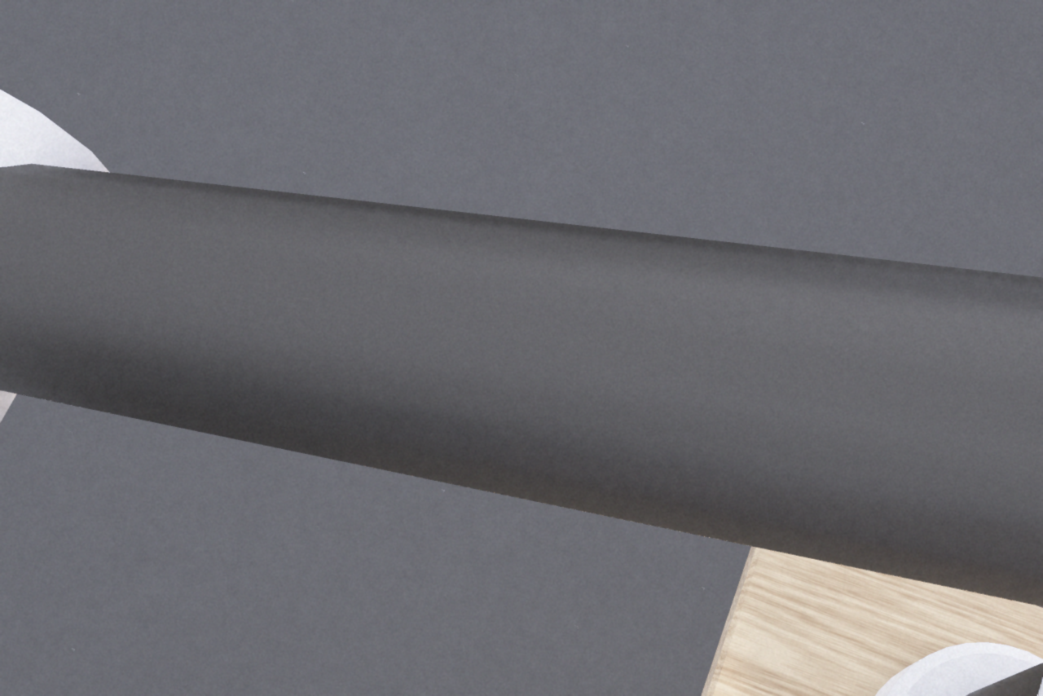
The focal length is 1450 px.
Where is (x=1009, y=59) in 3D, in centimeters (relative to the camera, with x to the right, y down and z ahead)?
(43.2, -25.5, 128.5)

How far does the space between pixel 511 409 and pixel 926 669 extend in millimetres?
300

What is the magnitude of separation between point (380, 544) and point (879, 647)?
0.68 meters

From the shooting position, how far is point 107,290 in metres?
0.24

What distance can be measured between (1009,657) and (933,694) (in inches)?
1.10

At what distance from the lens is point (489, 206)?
123.9 cm

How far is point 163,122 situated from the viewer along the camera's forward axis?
4.162ft

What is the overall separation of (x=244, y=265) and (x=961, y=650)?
318 millimetres

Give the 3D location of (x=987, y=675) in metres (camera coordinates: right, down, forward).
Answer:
(0.148, 0.104, 0.462)

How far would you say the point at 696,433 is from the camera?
19.8 cm

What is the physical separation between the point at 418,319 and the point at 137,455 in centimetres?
99.6

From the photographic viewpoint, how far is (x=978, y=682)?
0.46 m

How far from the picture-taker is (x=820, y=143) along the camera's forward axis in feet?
4.13

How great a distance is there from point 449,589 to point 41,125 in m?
0.88

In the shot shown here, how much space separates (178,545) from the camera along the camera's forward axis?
1.14 m

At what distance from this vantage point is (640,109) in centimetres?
127.0

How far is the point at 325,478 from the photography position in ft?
3.80

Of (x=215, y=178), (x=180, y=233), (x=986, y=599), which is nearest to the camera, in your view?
(x=180, y=233)

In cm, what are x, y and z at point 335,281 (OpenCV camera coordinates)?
(-2.9, -1.0, 22.6)

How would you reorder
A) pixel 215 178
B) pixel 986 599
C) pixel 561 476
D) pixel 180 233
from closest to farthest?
pixel 561 476
pixel 180 233
pixel 986 599
pixel 215 178

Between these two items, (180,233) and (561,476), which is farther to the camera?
(180,233)

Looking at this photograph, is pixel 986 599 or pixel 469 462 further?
pixel 986 599
